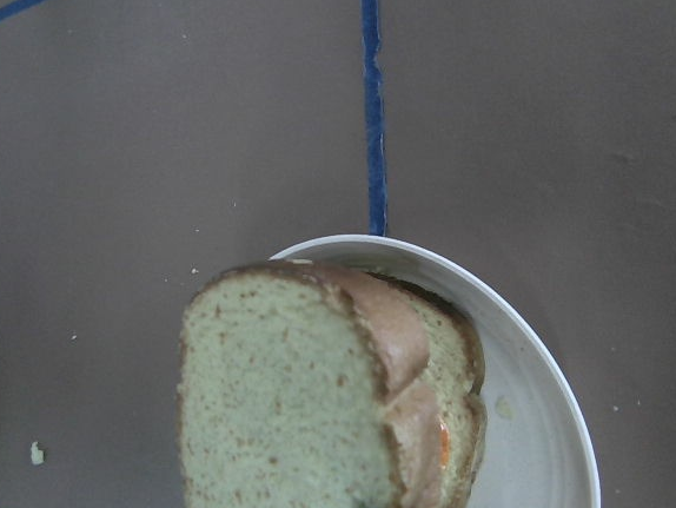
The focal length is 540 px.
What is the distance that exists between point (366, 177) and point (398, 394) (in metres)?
0.157

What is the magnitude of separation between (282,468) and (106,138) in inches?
11.92

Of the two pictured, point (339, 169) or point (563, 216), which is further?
point (339, 169)

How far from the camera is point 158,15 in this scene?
345 mm

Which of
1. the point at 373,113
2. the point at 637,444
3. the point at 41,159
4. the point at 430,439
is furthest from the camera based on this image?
the point at 41,159

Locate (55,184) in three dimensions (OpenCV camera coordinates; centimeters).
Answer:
(-20.9, -5.2, 40.5)

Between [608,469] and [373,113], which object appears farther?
[373,113]

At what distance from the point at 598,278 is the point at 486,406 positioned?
73 mm

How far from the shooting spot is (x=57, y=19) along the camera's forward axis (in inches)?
15.66

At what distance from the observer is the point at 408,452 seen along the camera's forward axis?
0.130m

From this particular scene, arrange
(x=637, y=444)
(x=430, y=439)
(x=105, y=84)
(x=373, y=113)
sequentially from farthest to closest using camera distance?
(x=105, y=84), (x=373, y=113), (x=637, y=444), (x=430, y=439)

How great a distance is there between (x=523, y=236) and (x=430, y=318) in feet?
0.204

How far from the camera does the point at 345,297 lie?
13.6 cm

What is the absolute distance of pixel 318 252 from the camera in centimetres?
26.0

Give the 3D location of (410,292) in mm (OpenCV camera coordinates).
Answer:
(31, 16, 229)

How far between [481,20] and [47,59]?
1.069 feet

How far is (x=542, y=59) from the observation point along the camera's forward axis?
0.231 m

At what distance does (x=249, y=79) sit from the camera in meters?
0.310

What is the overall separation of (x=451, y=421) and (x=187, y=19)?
278 mm

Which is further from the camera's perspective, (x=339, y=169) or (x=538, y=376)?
(x=339, y=169)

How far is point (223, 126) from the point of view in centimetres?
32.1

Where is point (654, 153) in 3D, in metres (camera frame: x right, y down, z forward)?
(0.124, -0.039, 0.212)

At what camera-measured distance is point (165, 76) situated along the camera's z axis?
1.128 feet
